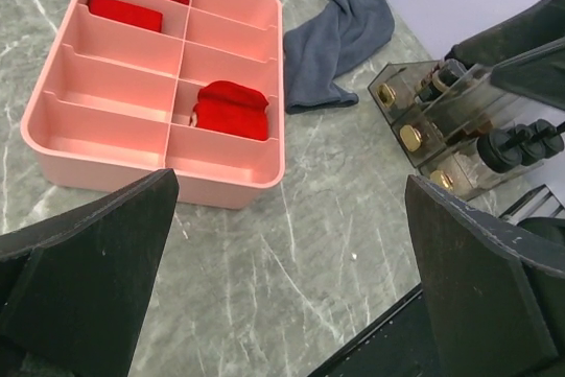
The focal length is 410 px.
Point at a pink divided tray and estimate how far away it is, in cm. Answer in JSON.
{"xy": [114, 98], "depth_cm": 46.5}
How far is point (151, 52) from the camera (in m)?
0.487
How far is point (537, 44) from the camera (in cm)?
32.4
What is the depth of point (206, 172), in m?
0.472
